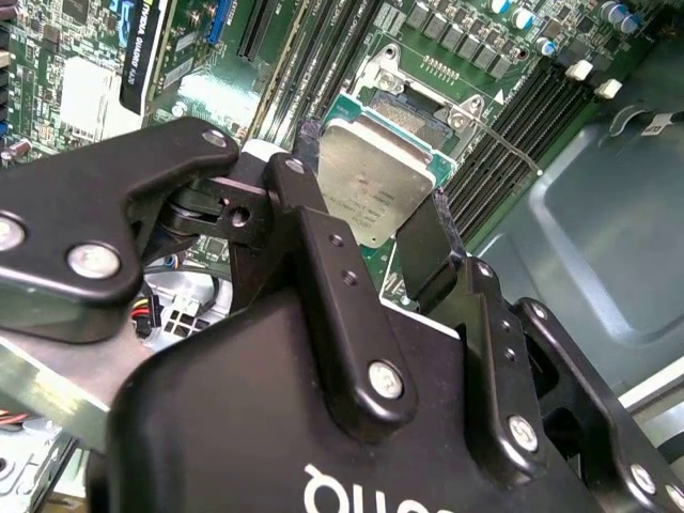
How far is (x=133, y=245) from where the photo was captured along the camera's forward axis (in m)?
0.07

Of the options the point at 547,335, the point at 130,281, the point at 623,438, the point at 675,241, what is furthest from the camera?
the point at 675,241

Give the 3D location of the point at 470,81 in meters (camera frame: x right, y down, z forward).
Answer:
(0.071, -0.094, 0.229)

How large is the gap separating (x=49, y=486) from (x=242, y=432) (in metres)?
0.29

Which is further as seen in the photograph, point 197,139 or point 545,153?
point 545,153

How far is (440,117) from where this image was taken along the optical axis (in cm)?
24.0

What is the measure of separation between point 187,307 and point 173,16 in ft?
0.82

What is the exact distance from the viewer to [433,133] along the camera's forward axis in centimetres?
24.4

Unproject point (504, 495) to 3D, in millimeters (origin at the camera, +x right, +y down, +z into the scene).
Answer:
(28, 40, 70)

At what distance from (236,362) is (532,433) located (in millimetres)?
53

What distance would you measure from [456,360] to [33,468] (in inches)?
11.72

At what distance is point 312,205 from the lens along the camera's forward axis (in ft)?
0.34

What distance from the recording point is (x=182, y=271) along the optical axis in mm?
337

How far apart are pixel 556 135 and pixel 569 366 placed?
177 mm

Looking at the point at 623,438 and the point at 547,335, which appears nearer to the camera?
the point at 623,438

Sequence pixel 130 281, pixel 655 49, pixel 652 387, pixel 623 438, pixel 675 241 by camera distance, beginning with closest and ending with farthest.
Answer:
pixel 130 281 < pixel 623 438 < pixel 652 387 < pixel 675 241 < pixel 655 49

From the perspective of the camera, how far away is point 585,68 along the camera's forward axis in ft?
0.68

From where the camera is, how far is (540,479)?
3.03 inches

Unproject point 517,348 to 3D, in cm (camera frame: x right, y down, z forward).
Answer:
(4.1, 2.1, 9.6)

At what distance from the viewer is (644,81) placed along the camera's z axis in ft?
0.71

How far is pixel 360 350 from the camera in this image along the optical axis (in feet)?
0.23

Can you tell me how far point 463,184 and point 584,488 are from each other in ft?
0.67

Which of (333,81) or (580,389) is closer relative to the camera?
(580,389)
